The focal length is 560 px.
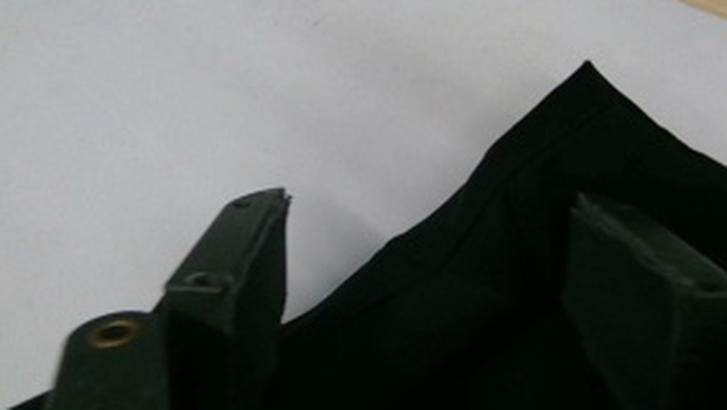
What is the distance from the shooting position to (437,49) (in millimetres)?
147

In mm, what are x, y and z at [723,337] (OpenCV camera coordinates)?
(42, 15, 63)

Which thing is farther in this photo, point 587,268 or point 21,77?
point 21,77

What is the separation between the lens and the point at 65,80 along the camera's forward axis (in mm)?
158

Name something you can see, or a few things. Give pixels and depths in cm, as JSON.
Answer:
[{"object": "trousers", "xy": [544, 266], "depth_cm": 9.0}]

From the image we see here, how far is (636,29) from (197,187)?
0.390 feet

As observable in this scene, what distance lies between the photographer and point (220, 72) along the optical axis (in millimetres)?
152

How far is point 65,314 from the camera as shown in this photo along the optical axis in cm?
12.1

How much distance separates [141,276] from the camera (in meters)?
0.124

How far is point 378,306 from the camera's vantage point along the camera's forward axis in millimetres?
84

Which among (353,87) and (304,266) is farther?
(353,87)

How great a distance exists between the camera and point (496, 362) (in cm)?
8.6

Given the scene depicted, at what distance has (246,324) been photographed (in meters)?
0.068

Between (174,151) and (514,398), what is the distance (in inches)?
3.91

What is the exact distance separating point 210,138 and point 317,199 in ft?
0.114

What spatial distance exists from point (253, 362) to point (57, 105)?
11.8 cm

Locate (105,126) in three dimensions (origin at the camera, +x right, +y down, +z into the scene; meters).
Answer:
(-0.068, -0.021, 0.147)

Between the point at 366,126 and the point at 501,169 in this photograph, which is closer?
the point at 501,169
